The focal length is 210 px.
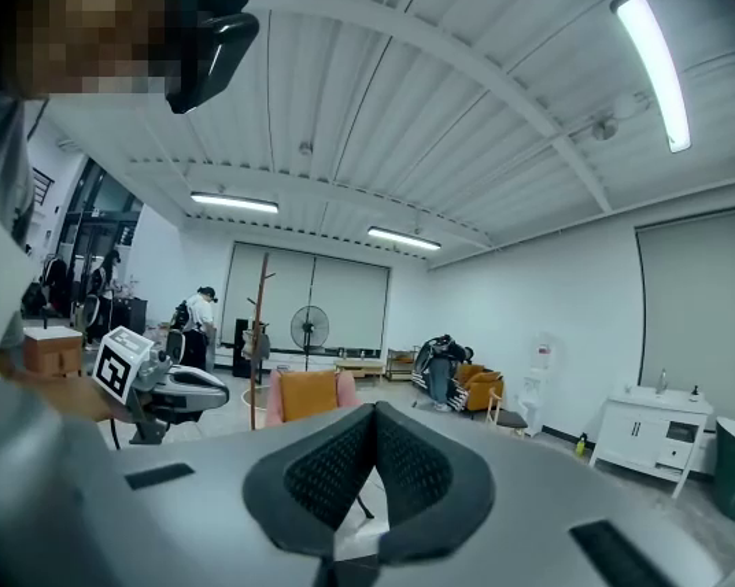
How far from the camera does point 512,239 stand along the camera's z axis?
9.107 ft

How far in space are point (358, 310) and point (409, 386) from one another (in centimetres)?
196.3

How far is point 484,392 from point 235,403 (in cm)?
347.9

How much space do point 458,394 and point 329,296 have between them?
3.141 metres

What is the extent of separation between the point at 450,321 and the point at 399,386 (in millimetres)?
1720

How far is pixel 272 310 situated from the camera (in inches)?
161.05

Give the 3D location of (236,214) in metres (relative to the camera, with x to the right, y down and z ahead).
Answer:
(-2.480, -1.505, 3.500)

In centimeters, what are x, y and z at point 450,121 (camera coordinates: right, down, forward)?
(63.6, -139.0, 132.5)

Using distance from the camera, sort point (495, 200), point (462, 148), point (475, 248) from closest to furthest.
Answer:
1. point (462, 148)
2. point (495, 200)
3. point (475, 248)

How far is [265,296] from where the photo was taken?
4082 mm

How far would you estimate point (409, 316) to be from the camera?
480.4cm

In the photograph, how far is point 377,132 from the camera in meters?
1.581

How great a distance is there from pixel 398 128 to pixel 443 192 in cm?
105.6

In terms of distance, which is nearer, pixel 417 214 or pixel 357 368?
pixel 417 214

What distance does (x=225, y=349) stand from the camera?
3.624 m

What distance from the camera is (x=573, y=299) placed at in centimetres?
191.7

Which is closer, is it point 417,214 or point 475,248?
point 417,214

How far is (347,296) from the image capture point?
15.025ft

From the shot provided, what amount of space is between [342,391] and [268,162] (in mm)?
2514

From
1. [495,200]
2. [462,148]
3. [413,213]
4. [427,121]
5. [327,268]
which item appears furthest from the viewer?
[327,268]

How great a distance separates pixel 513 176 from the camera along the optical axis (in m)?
1.719

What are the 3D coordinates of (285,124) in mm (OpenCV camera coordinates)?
(-753, -1536, 1547)

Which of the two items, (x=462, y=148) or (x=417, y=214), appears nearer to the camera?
(x=462, y=148)
